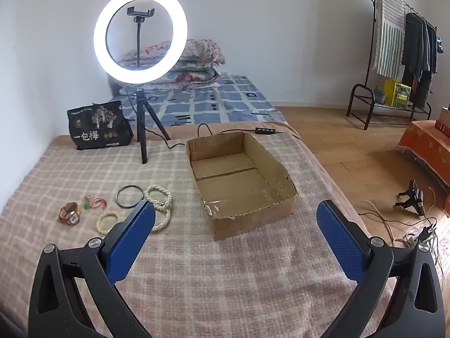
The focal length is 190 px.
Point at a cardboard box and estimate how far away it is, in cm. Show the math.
Position in the image: (247, 191)
Opposite edges: (199, 191), (281, 164)
Size in pixels = sqrt((281 - 199)^2 + (191 - 164)^2) = 86 px
Real size: about 18.6 cm
Depth = focal length * real size / size in pixels = 190 * 18.6 / 86 = 41.1 cm
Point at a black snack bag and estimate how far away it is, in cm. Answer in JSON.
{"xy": [96, 126], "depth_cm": 50.8}
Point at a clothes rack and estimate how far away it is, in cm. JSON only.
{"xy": [367, 99], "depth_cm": 157.8}
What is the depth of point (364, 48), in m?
1.60
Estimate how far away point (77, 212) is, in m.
0.30
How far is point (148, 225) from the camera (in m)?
0.09
